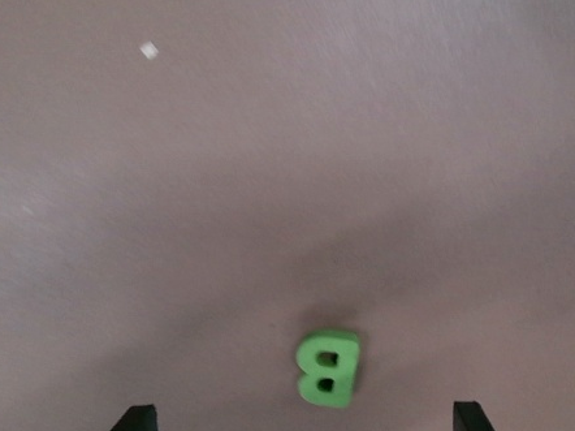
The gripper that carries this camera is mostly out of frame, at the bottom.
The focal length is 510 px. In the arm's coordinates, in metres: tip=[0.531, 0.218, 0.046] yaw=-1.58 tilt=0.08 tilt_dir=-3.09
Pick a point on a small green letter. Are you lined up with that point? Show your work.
Small green letter: pixel (328, 350)
Where the gripper would land: (310, 353)
Offset right in the image: about 0.007 m
Offset up in the image: about 0.001 m
Image right, in the arm's axes = (cos(yaw), sin(yaw)) = (cos(-1.58), sin(-1.58)) = (-0.009, -1.000)
Image up, in the arm's axes = (-sin(yaw), cos(yaw)) = (1.000, -0.009)
Move = offset right * image right + offset up * image up = 0.007 * (-0.009, -1.000) + 0.001 * (1.000, -0.009) = (0.001, -0.007) m
Goal = tip + move = (0.531, 0.218) + (0.001, -0.007) = (0.532, 0.211) m
Distance to move = sqrt(0.001^2 + (-0.007)^2) = 0.007 m
Lined up (within 0.02 m)? 0.007 < 0.02, so yes
